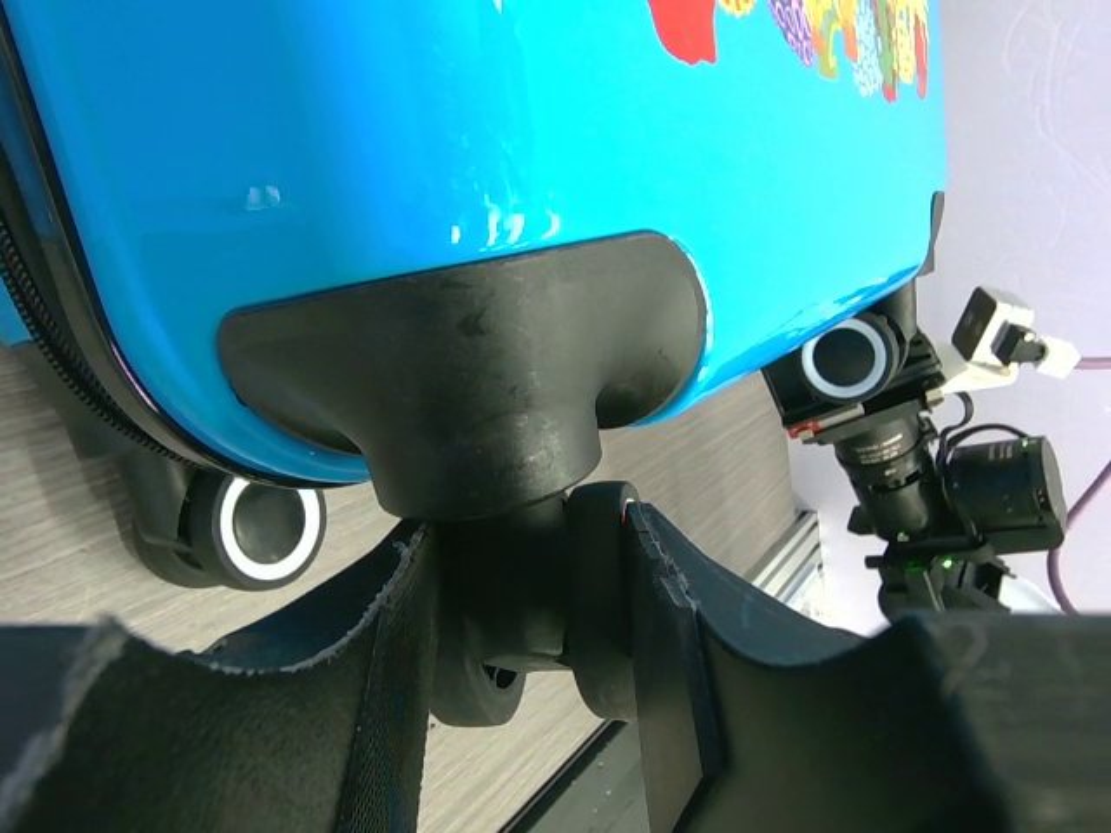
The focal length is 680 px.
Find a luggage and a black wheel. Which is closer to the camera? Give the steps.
Luggage: at (719, 172), depth ≈ 15.5 cm
Black wheel: at (256, 537), depth ≈ 25.8 cm
Comparison: 15.5 < 25.8
Closer to the camera: luggage
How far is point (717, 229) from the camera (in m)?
0.155
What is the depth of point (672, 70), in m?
0.135
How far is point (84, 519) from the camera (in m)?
0.255
